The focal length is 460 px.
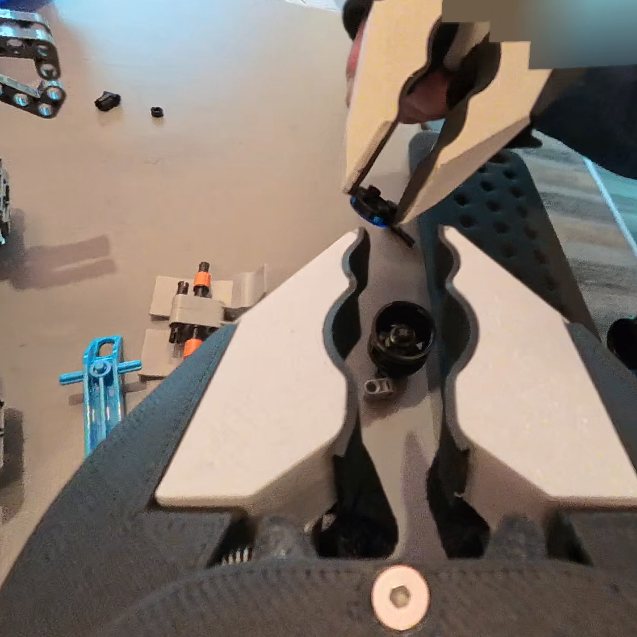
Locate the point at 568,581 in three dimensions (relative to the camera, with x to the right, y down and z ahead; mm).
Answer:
(28, 29, 49)

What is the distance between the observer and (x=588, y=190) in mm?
2236

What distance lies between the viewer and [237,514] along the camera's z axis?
67 millimetres

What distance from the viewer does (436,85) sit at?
0.204 m

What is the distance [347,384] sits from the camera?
0.268 feet

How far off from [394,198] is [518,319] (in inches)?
9.51

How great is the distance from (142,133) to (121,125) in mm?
15

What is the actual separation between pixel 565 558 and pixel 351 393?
0.129ft

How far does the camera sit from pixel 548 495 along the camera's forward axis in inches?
2.36

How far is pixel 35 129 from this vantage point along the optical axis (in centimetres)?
30.9

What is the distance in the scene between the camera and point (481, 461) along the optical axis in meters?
0.066

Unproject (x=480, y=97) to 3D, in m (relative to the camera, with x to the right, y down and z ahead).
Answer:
(0.058, -0.078, 0.147)

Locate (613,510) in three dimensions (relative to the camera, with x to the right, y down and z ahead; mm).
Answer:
(40, 26, 58)

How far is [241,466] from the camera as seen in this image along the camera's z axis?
2.84 inches

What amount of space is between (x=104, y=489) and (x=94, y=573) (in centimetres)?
1.2

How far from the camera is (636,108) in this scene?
0.865 ft
